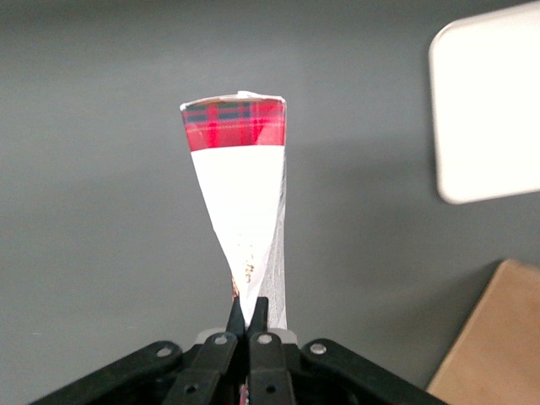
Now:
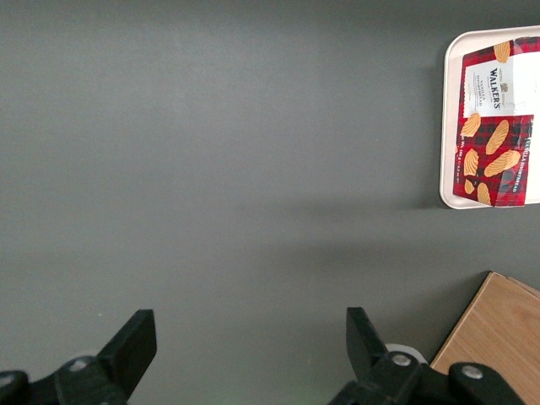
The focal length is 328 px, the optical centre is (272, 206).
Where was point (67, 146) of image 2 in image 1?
[82, 182]
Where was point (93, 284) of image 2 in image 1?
[122, 302]
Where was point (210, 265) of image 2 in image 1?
[224, 276]
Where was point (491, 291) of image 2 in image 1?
[505, 279]
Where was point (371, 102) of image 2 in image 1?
[360, 105]
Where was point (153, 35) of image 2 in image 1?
[142, 71]
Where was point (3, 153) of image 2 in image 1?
[29, 195]
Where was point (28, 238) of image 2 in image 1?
[61, 266]
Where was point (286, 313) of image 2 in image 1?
[301, 314]
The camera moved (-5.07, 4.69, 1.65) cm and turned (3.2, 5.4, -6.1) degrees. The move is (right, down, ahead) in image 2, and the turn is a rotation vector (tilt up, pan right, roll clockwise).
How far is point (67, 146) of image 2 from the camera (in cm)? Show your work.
Same point in image 1: (82, 182)
Lens distortion: small
Without the rotation = (82, 182) rotated by (-3.2, -5.4, 6.1) degrees = (42, 177)
Shift in y = 177 - 146 = 31 px
Pixels from centre = 177 - 206 = -29 px
Depth = (focal length · move down - pixels from centre · move ahead) / shift = (328 · 4.69 - (-29) · 1.65) / 31 = (1538.32 - (-47.85)) / 31 = 1586.17 / 31 = 51.2 cm
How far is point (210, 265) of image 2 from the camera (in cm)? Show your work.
Same point in image 1: (224, 276)
Lens distortion: small
Without the rotation = (224, 276) rotated by (-3.2, -5.4, 6.1) degrees = (183, 290)
Shift in x = 183 - 210 = -27 px
Pixels from centre = 183 - 272 = -89 px
Depth = (focal length · move right - pixels from centre · move ahead) / shift = (328 · (-5.07) - (-89) · 1.65) / (-27) = (-1662.96 - (-146.85)) / (-27) = -1516.11 / (-27) = 56.2 cm
